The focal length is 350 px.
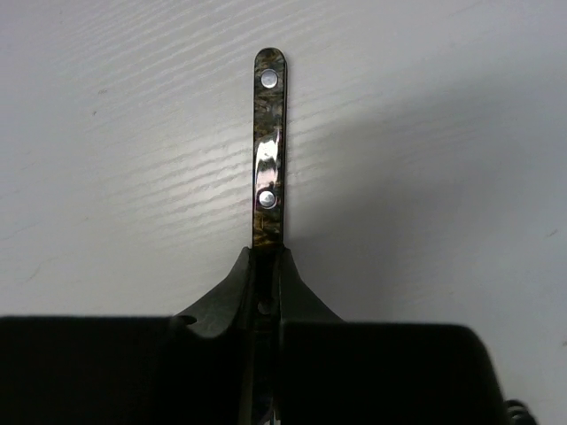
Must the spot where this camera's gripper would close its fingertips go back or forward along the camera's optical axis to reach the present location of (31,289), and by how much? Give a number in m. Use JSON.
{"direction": "forward", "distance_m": 0.020}

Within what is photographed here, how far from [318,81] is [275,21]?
0.029 meters

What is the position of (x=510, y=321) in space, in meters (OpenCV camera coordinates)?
(0.097, 0.045, 0.147)

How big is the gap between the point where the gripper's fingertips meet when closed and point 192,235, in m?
0.036

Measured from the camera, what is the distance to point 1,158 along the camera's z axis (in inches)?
6.28

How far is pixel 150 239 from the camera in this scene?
15.8 cm

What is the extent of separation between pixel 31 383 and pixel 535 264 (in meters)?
0.169

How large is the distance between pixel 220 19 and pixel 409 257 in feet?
0.413

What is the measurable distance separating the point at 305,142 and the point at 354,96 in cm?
2.7

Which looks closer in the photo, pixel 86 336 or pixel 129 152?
pixel 86 336

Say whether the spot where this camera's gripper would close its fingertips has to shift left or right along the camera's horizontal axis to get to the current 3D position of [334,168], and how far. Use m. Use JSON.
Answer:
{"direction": "right", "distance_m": 0.027}

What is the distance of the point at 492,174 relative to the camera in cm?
13.9

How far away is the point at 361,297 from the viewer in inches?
6.01

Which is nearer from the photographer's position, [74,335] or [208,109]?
[74,335]

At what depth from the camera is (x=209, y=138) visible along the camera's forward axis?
148 mm

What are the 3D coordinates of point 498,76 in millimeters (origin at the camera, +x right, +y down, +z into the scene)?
(83, -55, 133)

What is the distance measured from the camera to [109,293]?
0.165 metres

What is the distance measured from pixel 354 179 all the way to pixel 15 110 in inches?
6.09

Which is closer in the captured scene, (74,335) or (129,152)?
(74,335)

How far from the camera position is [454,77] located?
0.441ft

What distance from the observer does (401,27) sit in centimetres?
13.4

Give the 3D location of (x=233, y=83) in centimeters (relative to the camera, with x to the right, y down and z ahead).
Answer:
(-2.1, -5.6, 14.3)

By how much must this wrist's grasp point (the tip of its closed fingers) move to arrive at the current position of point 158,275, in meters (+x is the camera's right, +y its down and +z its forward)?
(-0.052, 0.010, 0.011)

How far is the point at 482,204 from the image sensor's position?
5.55 inches

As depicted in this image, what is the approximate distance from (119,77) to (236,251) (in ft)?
0.298
